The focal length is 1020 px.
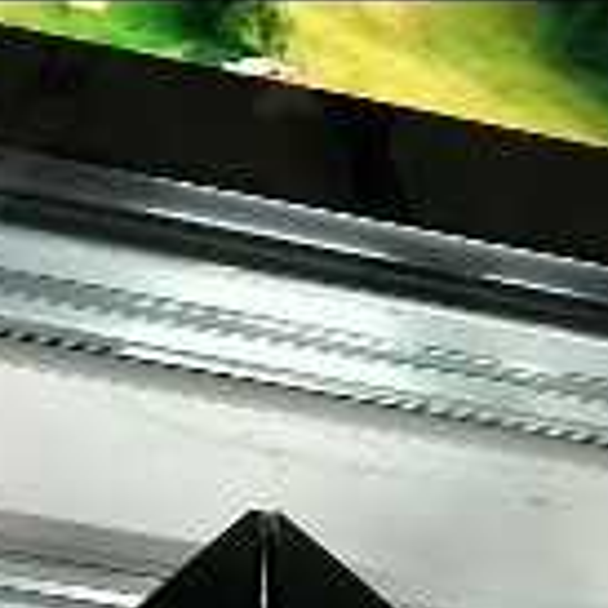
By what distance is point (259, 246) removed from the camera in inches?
12.92

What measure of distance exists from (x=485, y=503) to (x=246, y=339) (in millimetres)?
109

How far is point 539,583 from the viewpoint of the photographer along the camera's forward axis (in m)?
0.382

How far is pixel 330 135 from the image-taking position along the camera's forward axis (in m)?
0.314

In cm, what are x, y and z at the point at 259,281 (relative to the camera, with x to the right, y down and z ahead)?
(-1.4, -0.7, 33.3)

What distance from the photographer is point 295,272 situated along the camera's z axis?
332 mm

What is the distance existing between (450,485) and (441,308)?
0.070 m

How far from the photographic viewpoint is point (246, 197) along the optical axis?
0.322 m

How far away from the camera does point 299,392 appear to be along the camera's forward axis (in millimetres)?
349

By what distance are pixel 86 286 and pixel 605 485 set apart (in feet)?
0.645

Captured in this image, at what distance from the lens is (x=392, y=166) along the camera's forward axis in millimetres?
318

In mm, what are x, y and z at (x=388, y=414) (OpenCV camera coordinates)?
(29, 39, 353)

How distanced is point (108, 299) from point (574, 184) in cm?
15.1

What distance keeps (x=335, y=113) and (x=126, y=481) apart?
0.493 ft

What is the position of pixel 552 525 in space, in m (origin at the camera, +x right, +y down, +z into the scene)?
(0.092, 0.082, 0.373)

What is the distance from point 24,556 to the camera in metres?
0.376

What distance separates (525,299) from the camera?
1.108 feet

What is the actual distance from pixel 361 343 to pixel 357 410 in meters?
0.026
